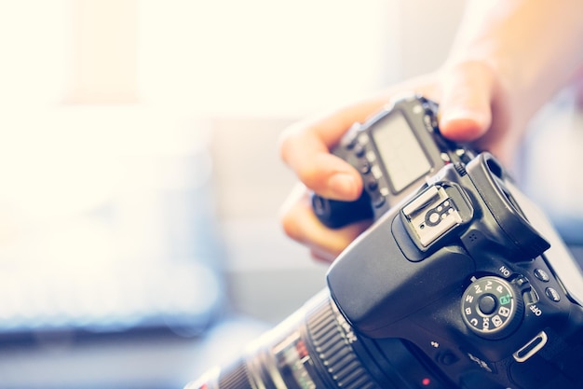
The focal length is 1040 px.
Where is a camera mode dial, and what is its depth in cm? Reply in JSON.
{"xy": [492, 308], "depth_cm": 35.6}
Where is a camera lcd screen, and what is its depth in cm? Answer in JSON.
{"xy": [399, 151], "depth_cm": 42.5}
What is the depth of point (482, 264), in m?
0.362
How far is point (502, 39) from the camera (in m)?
0.483
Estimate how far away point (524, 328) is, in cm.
35.4
